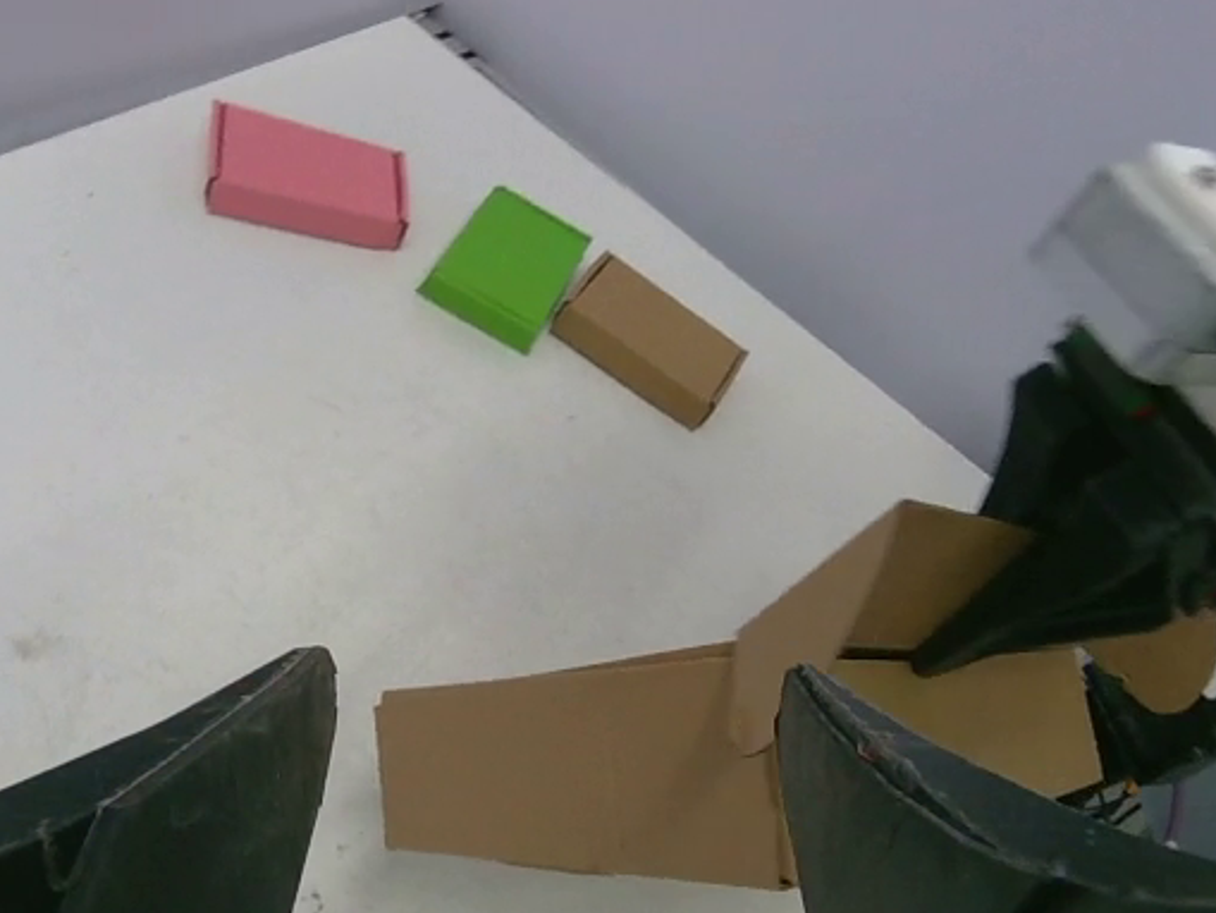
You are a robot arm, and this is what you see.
[request] Judging by the image, which way, down or up, should the box seen at column 622, row 321 go to reach the pink block seen at column 283, row 175? Format: JSON
[reply] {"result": "up"}
[request] With the gripper camera view in mind, would the green block seen at column 505, row 273 be wider than 6.6 cm? Format: JSON
[reply] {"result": true}
[request] If the robot picked up the pink block seen at column 283, row 175, which horizontal direction would it need to carry it to reach the green block seen at column 505, row 273? Format: JSON
[reply] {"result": "right"}
[request] On the image's horizontal axis, does the box seen at column 622, row 321 fall left or right of the pink block seen at column 283, row 175? Format: JSON
[reply] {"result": "right"}
